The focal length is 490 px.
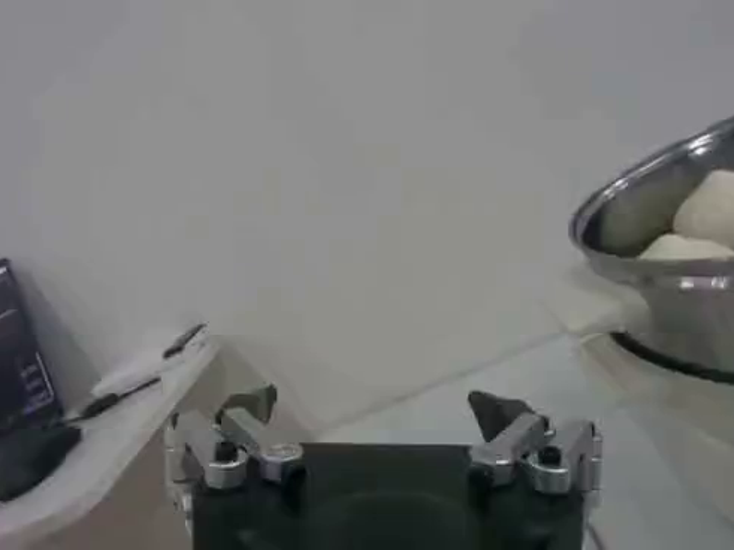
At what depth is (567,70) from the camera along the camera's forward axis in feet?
1.918

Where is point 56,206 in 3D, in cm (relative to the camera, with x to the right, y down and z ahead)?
(-46.2, -10.1, 71.2)

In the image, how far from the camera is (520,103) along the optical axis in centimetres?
60.2

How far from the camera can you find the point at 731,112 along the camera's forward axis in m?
0.573

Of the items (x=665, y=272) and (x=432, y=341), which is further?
(x=432, y=341)

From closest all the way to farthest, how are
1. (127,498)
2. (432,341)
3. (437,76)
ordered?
(437,76), (432,341), (127,498)

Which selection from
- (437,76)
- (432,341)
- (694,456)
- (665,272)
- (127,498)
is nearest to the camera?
(665,272)

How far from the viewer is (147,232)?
706 millimetres

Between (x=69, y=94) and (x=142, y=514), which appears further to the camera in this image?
(x=142, y=514)

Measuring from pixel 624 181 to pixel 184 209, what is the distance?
1.792 ft

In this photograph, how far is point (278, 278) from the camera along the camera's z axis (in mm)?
703

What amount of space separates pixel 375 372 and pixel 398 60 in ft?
1.400

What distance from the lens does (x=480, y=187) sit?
636 mm

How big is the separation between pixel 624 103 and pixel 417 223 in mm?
279

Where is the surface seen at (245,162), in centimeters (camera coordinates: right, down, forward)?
(-16.4, -15.3, 66.2)

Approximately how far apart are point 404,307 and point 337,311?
9.6 centimetres

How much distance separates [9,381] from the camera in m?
0.740

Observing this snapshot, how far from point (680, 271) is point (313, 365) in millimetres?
557

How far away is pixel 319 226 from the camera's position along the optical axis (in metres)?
0.675

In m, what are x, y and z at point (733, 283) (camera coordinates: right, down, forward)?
(0.172, 0.004, 0.236)

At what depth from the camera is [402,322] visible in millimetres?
702

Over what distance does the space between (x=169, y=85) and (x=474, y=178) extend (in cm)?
42.0

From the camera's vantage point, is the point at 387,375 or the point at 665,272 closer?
the point at 665,272
